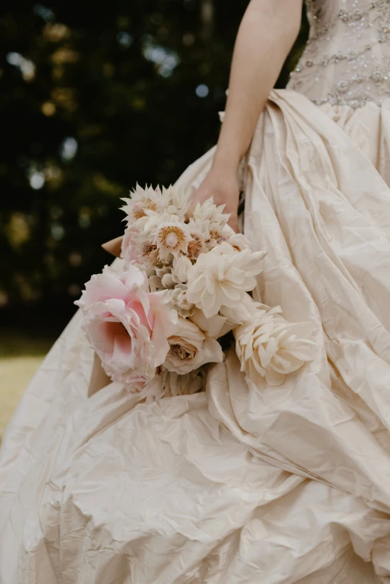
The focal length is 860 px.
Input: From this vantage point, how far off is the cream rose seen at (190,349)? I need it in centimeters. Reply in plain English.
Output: The camera is 124 centimeters from the cream rose seen at (190,349).
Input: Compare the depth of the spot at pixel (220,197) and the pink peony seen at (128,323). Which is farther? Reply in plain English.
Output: The spot at pixel (220,197) is deeper.
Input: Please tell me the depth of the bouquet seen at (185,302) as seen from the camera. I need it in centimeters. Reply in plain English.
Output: I'd estimate 124 centimeters.
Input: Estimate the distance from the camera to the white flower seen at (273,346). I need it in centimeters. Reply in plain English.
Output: I'd say 118 centimeters.
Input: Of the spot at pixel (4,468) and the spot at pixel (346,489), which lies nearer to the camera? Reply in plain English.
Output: That's the spot at pixel (346,489).
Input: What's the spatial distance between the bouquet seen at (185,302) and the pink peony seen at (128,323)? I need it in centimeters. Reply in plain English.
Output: Approximately 11 centimeters.
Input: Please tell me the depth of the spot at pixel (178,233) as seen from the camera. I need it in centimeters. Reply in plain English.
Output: 126 centimeters from the camera.
